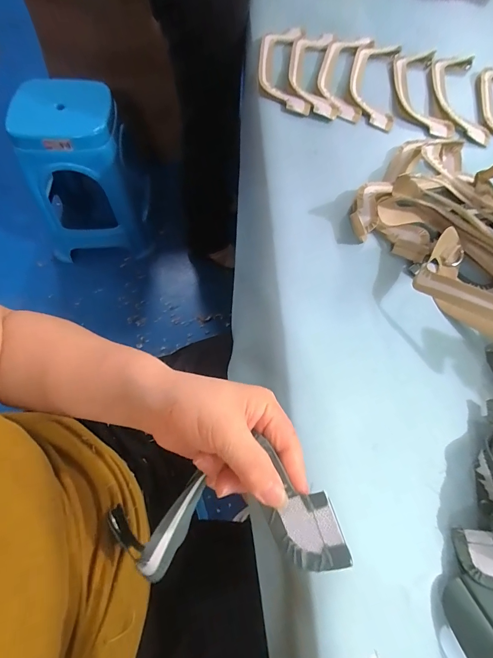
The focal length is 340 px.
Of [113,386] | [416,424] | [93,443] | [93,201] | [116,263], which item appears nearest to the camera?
[113,386]

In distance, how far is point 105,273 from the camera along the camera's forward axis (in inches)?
48.68

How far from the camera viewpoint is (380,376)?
34.6 cm

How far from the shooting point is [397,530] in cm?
28.9

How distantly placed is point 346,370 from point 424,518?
143mm

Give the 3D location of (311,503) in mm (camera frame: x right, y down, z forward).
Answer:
(37, 100, 194)

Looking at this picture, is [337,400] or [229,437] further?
[337,400]

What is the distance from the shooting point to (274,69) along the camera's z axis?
59.0 centimetres

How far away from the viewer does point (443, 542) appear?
0.283m

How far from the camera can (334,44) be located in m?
0.634

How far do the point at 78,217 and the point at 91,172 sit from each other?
1.668 ft

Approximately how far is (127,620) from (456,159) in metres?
0.692

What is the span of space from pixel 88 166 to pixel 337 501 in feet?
3.484

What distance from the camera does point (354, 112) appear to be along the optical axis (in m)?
0.548

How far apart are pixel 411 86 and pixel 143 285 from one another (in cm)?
96.5

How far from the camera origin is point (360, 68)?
61.7cm

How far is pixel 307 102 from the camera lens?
0.542 meters

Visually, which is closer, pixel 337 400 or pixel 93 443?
pixel 337 400

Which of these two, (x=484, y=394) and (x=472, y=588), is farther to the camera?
(x=484, y=394)

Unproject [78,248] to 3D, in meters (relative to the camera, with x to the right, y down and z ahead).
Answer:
(-0.594, -0.284, 1.195)

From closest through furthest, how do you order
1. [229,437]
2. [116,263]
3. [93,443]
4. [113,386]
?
[229,437]
[113,386]
[93,443]
[116,263]

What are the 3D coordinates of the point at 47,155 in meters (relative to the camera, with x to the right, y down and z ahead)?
(-0.543, -0.473, 0.924)

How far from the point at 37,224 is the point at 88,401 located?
1.149 m
